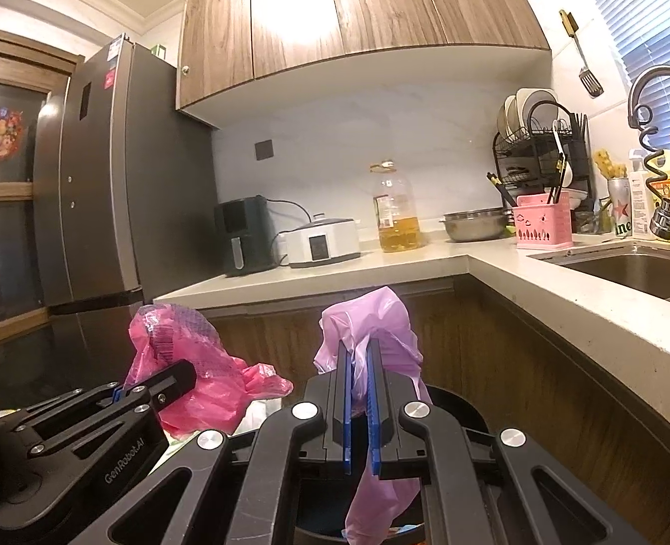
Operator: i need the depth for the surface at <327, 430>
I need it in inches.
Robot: 3 in.
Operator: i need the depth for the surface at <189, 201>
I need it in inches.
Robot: 46 in.
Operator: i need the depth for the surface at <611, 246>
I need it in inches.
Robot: 21 in.
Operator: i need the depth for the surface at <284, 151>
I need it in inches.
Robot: 52 in.
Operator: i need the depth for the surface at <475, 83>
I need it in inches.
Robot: 44 in.
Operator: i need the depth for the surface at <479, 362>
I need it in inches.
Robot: 29 in.
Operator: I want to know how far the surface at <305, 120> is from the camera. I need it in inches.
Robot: 51 in.
